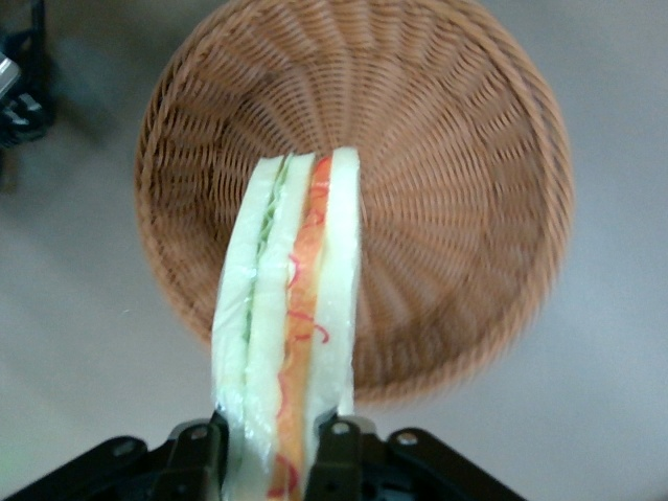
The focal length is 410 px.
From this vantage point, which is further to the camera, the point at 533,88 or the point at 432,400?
the point at 432,400

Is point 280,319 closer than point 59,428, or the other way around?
point 280,319

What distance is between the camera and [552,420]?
0.352 meters

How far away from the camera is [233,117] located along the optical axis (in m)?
0.305

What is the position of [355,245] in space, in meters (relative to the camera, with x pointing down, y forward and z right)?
(-0.002, 0.147, 0.008)

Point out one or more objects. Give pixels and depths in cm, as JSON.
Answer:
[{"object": "sandwich", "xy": [299, 303], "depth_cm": 13.7}, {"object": "reddish-brown wicker basket", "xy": [460, 208], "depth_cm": 29.9}]

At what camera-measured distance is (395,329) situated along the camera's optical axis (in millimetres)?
329

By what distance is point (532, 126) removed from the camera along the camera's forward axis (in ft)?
0.797

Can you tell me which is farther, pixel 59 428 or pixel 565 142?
pixel 59 428

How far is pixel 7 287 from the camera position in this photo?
1.295 feet

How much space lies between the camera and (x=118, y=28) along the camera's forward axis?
0.315 meters

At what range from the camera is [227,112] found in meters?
0.302

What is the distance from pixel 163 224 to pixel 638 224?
354mm

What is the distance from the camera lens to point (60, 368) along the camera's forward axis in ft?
1.355

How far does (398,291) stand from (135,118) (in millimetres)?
256

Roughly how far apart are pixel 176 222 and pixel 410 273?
18.5cm

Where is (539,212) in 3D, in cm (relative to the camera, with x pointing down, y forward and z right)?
(-2.4, 25.8, 13.2)

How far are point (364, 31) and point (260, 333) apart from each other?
0.727ft
